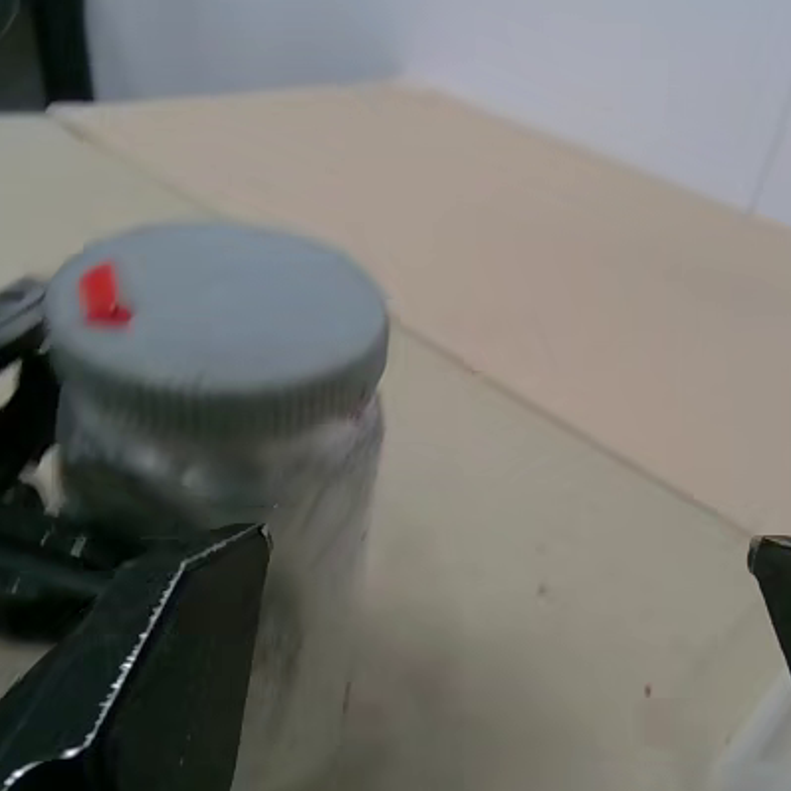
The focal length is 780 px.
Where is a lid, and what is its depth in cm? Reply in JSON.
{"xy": [197, 328], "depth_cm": 12.6}
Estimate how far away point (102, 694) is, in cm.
6.1
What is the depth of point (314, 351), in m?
0.128
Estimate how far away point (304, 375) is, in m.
0.123
